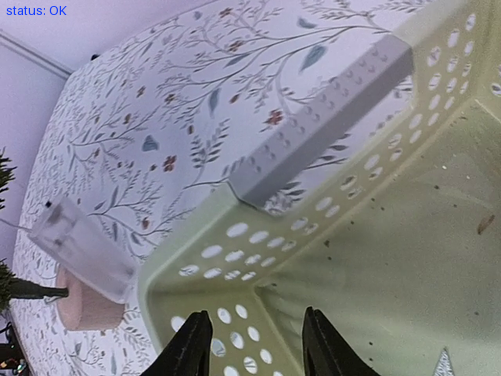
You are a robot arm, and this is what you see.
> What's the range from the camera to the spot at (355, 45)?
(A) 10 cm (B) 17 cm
(B) 17 cm
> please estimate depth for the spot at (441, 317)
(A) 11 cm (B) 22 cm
(A) 11 cm
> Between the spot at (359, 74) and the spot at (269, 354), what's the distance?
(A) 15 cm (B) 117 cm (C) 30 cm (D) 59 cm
(A) 15 cm
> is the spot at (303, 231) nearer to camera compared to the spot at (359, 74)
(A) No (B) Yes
(A) No
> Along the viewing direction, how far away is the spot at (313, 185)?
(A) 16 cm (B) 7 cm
(A) 16 cm
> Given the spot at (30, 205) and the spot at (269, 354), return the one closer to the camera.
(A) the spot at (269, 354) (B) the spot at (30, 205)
(A) the spot at (269, 354)
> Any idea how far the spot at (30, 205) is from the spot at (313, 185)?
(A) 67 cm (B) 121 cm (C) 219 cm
(A) 67 cm
